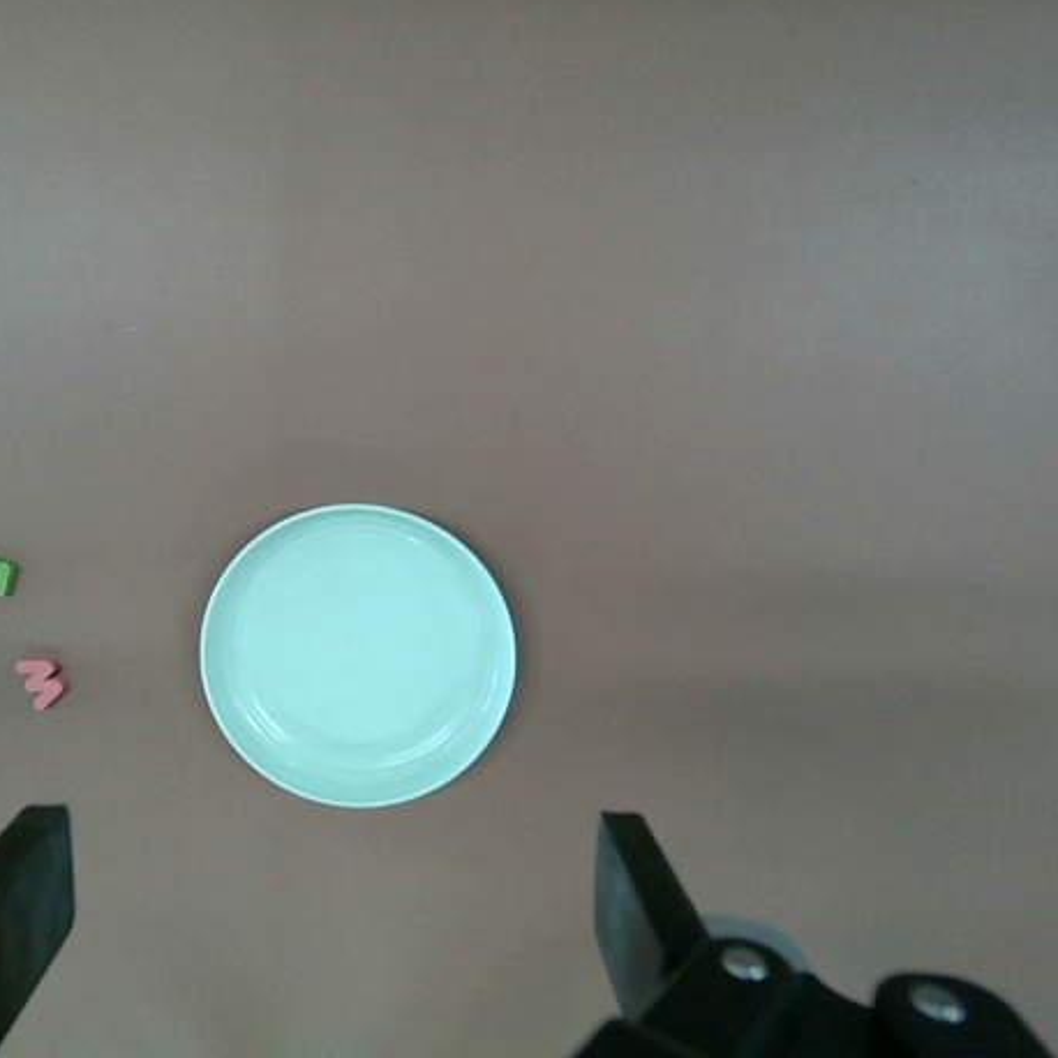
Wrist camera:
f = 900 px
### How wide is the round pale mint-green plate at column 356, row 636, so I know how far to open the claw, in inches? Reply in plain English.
The estimated width of the round pale mint-green plate at column 356, row 636 is 7.7 in.

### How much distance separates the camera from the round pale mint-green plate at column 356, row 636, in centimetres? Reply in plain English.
The depth of the round pale mint-green plate at column 356, row 636 is 57.9 cm.

